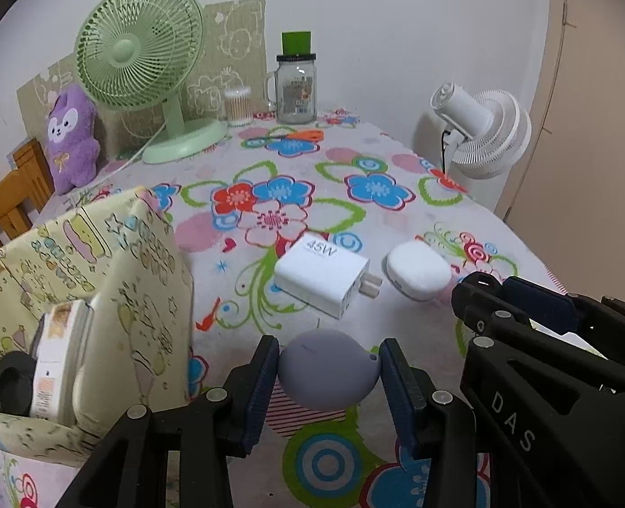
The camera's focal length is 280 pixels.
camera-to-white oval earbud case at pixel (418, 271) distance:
19.9 centimetres
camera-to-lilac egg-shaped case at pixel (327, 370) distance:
10.7 centimetres
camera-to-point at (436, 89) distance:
65.9 centimetres
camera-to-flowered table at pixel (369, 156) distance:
37.8 centimetres
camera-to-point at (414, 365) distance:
16.4 centimetres
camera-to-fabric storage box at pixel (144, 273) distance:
12.4 centimetres
